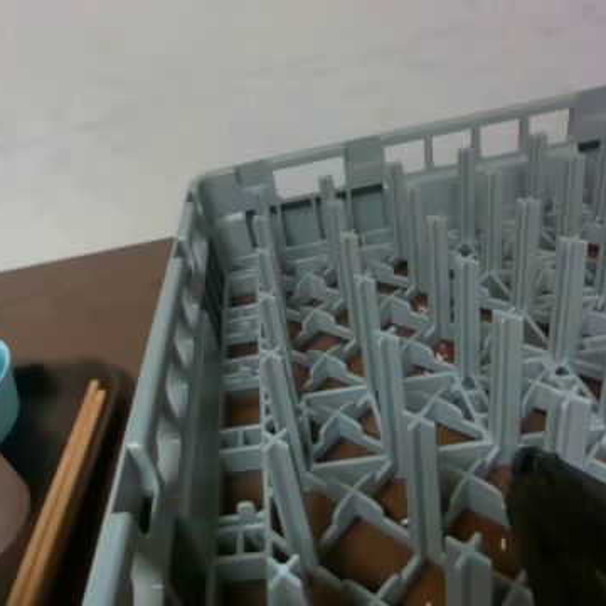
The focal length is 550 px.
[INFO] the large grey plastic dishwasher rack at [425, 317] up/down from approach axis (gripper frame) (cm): down: 9.8
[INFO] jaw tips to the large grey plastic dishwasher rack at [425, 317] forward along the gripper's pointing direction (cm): 27.3
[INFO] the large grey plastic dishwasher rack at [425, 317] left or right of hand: right
